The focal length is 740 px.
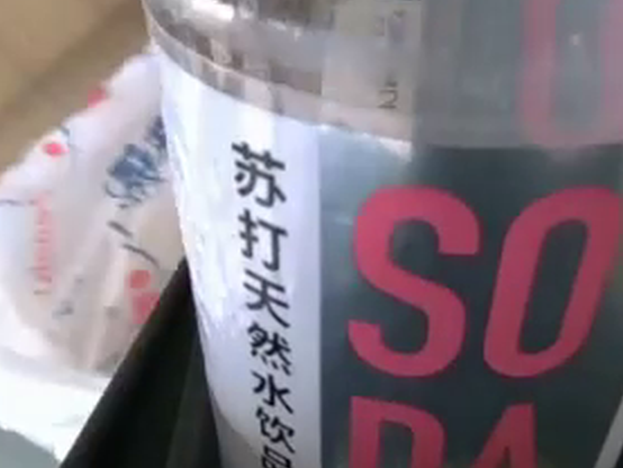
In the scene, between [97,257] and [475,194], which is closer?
[475,194]

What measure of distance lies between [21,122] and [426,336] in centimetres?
87.5

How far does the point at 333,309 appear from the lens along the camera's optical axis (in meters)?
0.068

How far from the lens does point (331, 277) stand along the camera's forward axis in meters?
0.066

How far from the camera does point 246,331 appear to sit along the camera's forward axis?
75 millimetres

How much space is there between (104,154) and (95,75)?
1.229 ft

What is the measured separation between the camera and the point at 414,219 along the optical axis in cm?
6.1

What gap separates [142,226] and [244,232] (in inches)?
20.00

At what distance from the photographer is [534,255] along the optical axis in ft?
0.204

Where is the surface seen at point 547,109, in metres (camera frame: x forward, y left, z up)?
(0.056, -0.018, 0.009)

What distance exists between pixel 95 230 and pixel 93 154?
0.065 m

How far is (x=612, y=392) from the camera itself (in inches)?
2.96

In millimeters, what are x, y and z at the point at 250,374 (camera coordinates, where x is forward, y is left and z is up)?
(78, 6, -15)

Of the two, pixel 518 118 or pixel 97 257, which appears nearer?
pixel 518 118

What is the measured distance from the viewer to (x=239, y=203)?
67 millimetres

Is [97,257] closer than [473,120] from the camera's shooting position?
No

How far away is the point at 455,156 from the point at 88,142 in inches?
18.02

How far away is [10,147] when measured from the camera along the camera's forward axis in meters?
0.829

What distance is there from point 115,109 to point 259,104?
0.457 meters

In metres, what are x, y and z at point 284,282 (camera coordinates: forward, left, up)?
(0.069, 0.002, -0.005)

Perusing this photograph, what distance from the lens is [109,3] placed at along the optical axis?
0.930 metres
